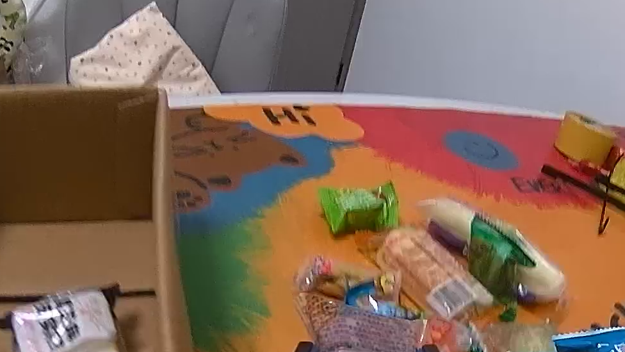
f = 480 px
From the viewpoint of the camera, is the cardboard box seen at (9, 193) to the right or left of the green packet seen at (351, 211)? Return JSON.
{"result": "left"}

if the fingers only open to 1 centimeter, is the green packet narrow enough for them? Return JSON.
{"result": false}

